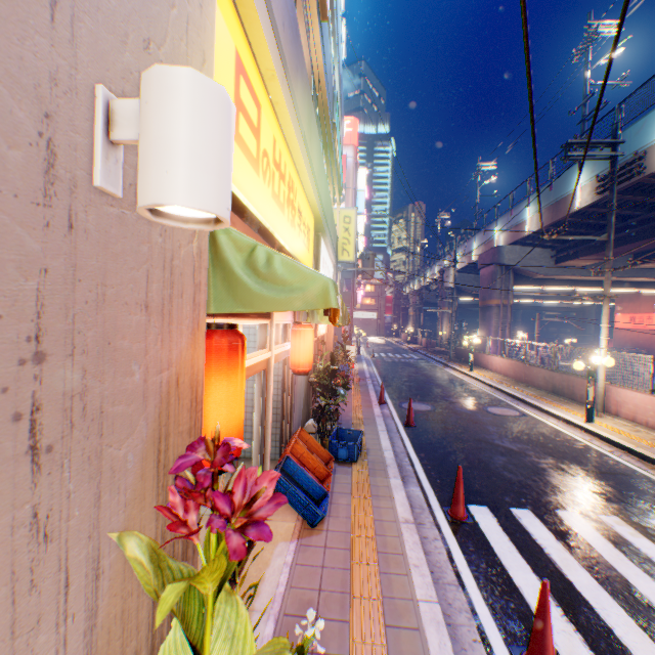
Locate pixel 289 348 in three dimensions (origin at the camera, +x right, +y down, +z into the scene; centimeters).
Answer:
(-72, 39, 613)

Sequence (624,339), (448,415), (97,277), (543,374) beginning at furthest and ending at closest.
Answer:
1. (624,339)
2. (543,374)
3. (448,415)
4. (97,277)

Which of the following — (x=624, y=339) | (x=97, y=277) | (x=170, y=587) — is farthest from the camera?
(x=624, y=339)

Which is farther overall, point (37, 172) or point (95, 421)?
point (95, 421)

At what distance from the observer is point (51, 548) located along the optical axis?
3.19ft

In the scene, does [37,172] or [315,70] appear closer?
[37,172]

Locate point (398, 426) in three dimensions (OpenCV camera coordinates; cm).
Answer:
(219, 304, 1007)

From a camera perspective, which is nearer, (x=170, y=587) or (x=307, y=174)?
(x=170, y=587)

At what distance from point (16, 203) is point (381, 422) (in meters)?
9.72

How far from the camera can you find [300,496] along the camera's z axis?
4.66 metres

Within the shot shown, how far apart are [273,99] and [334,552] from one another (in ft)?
18.0

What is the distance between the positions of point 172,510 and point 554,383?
17.7 m

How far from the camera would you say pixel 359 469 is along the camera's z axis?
258 inches

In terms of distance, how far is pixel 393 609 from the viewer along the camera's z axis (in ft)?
11.1

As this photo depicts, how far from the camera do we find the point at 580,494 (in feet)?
20.7

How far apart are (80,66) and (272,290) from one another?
122 cm

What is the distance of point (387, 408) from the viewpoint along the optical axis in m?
12.0

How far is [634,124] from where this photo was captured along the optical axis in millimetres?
13898

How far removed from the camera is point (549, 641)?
2957mm

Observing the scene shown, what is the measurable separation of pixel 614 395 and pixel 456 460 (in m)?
7.95

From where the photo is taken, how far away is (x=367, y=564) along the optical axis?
13.1ft

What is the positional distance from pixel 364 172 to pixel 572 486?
167ft

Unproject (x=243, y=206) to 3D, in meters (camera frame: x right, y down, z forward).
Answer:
(-0.75, -1.07, 2.90)
